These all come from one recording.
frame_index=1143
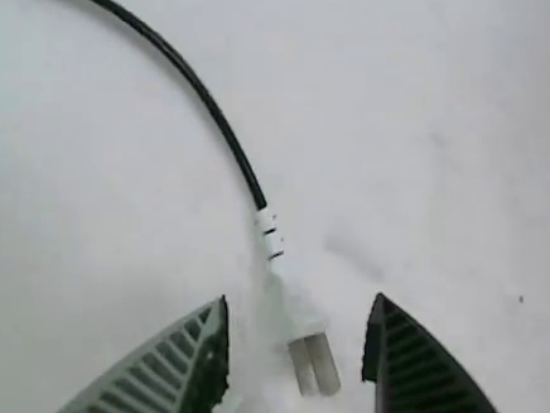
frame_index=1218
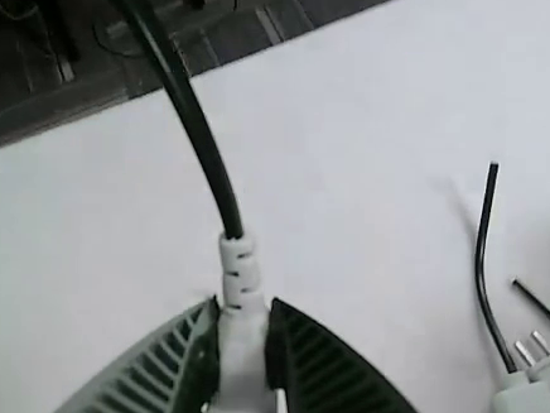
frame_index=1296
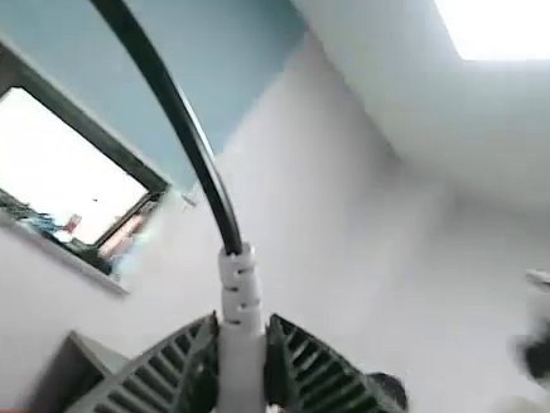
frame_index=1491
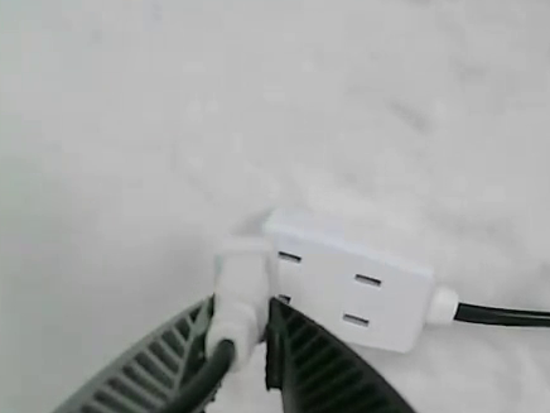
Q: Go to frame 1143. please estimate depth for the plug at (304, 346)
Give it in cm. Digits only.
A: 17.2
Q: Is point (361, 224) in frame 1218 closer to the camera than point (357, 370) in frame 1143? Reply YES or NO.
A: NO.
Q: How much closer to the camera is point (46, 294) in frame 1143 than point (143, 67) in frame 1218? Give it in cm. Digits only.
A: 114.8
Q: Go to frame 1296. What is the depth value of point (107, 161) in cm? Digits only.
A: 237.6
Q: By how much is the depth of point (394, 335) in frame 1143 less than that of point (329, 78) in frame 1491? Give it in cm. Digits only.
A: 5.0
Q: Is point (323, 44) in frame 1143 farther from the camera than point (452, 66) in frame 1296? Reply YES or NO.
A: NO.
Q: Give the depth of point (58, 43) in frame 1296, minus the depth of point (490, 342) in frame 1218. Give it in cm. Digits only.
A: 175.4
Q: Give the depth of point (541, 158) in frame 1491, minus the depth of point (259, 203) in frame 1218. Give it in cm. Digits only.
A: -22.1
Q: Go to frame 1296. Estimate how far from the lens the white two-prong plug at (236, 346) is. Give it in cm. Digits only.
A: 12.2
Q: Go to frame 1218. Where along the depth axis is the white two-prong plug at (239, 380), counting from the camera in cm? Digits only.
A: 12.1
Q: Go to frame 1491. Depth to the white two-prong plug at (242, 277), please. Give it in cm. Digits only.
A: 12.9
